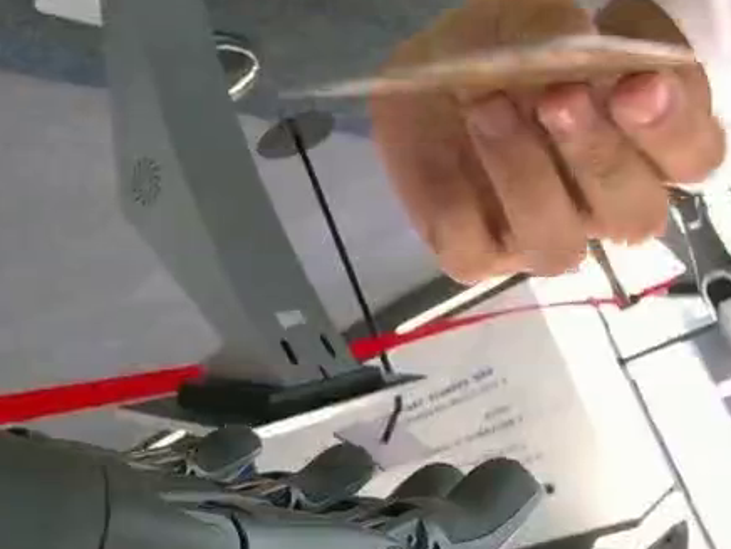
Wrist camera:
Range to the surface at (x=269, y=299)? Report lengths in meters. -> Estimated at 1.259 m.
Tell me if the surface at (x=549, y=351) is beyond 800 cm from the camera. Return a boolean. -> false
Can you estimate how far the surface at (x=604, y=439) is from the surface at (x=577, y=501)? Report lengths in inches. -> Roughly 18.5 in.
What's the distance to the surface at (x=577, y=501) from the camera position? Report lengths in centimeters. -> Approximately 495.8 cm.
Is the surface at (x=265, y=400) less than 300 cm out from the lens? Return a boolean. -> true
